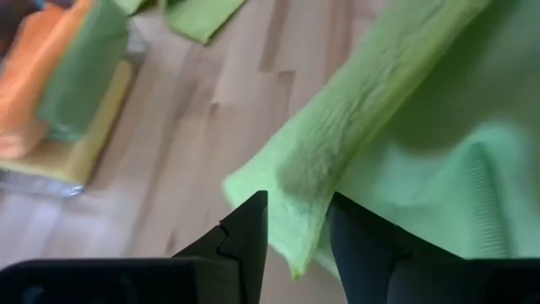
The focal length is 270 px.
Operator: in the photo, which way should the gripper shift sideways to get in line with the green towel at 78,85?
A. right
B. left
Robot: B. left
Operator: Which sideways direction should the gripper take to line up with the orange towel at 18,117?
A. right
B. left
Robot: B. left
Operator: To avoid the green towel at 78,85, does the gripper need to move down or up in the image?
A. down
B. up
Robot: A. down
